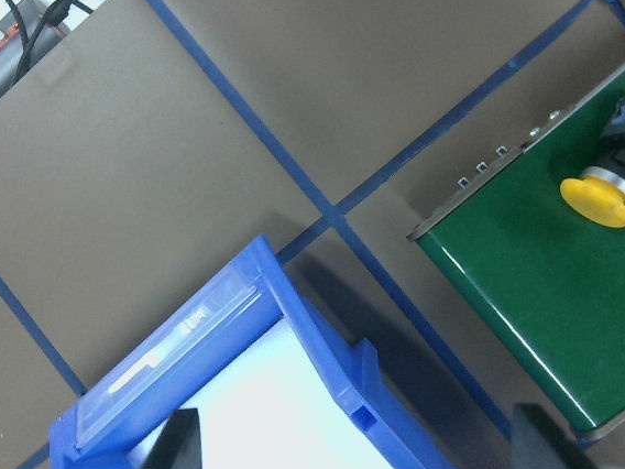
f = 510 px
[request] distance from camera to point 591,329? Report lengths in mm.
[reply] 315 mm from the camera.
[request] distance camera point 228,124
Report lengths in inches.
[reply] 14.9 in, roughly.
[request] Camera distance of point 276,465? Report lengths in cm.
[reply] Roughly 35.9 cm from the viewpoint.
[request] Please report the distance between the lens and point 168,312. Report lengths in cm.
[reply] Its depth is about 38.6 cm.
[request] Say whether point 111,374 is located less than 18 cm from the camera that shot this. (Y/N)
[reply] N.
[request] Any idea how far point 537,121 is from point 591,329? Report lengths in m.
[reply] Roughly 0.155 m in a straight line.
